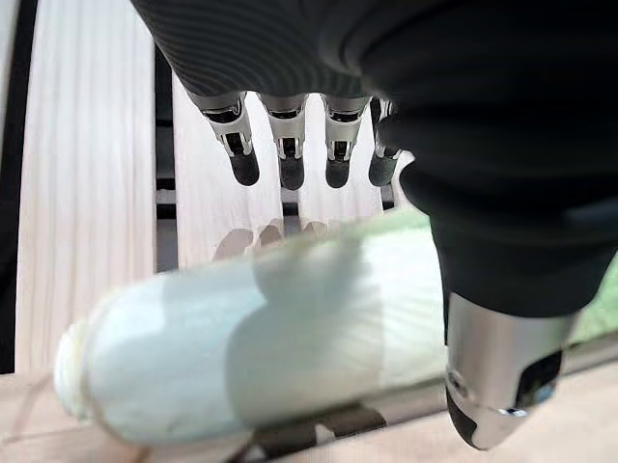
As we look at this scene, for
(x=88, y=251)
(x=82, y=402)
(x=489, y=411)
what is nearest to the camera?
(x=489, y=411)

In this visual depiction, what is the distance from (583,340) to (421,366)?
0.087 metres

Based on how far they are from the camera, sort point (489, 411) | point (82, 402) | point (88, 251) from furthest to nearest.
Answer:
point (88, 251) → point (82, 402) → point (489, 411)

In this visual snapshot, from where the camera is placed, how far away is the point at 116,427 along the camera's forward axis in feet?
0.324

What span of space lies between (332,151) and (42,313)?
17.0cm

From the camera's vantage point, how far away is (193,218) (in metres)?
0.183

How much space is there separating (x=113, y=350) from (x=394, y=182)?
193 mm

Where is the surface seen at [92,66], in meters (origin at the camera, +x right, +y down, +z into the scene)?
(-0.133, -0.110, 0.181)

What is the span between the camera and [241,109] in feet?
0.411

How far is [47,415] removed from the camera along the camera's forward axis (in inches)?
4.76

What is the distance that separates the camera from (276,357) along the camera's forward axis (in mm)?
104

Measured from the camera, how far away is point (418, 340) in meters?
0.110

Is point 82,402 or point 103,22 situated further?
point 103,22

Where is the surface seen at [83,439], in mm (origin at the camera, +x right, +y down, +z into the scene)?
(-88, 72, 115)

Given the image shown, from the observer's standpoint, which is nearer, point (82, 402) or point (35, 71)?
point (82, 402)

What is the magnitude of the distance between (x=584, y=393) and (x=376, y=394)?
0.090 metres

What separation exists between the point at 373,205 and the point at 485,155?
0.560 feet

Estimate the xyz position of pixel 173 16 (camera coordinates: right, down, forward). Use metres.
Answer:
(-0.029, -0.049, 0.063)

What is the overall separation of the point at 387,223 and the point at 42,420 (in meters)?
0.161

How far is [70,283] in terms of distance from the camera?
0.530 ft

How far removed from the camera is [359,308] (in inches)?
4.31

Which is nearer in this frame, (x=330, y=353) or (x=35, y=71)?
(x=330, y=353)

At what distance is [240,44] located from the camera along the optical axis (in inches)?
2.69
